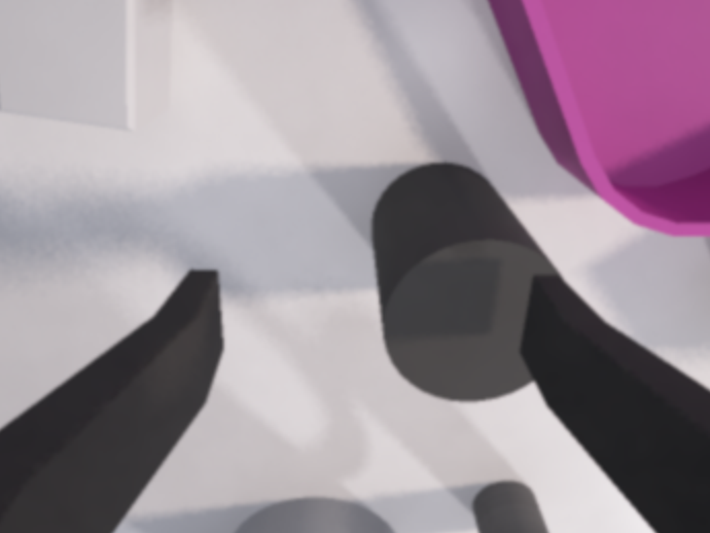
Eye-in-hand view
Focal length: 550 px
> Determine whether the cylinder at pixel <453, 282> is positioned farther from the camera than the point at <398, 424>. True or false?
False
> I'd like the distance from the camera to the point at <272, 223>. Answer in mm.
Around 189 mm
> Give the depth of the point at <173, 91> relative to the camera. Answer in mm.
Around 169 mm
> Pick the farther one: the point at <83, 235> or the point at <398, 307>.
The point at <83, 235>
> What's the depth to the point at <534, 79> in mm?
Around 150 mm
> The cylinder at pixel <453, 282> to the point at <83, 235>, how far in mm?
Around 132 mm
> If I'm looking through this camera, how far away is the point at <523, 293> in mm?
Around 132 mm
